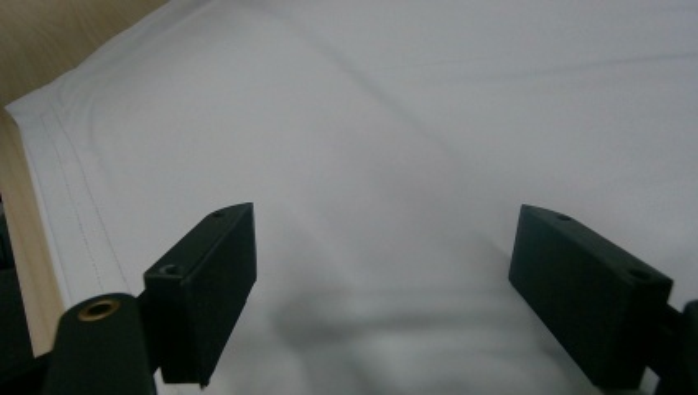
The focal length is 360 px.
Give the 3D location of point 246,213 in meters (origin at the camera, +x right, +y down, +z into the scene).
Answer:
(-0.026, 0.004, 0.090)

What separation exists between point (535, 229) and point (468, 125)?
2.60 inches

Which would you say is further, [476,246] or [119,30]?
[119,30]

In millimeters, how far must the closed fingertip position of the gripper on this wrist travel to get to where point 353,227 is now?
14

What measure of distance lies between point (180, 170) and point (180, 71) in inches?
2.91

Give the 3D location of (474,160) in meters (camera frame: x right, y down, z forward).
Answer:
(0.045, -0.013, 0.127)

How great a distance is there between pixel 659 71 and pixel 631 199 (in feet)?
0.187

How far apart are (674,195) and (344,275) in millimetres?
101

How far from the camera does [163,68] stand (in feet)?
0.675

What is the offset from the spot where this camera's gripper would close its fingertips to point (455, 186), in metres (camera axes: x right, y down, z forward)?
(0.028, -0.010, 0.011)

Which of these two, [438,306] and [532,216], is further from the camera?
[438,306]

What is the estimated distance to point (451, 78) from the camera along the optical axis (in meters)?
0.149

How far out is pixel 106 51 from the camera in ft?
0.765

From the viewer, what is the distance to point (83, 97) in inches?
8.27

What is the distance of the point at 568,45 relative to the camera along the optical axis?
144 mm

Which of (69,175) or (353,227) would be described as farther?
(69,175)

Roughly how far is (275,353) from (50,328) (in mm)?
89

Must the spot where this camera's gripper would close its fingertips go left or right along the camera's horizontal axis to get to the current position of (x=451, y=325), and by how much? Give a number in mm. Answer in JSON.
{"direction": "right", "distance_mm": 20}

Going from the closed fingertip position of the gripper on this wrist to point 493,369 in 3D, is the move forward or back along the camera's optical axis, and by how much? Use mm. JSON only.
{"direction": "back", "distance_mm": 19}

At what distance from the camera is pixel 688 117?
116 millimetres

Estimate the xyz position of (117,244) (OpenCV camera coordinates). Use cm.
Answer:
(-9.4, 1.9, 14.5)

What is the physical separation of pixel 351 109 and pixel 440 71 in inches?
1.63

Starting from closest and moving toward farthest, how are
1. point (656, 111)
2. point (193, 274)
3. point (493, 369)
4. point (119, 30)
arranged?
point (193, 274) < point (493, 369) < point (656, 111) < point (119, 30)

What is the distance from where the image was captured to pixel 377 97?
0.154m

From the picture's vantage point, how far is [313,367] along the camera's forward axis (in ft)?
0.340

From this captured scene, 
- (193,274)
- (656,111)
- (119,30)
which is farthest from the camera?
(119,30)

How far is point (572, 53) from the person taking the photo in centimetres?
14.1
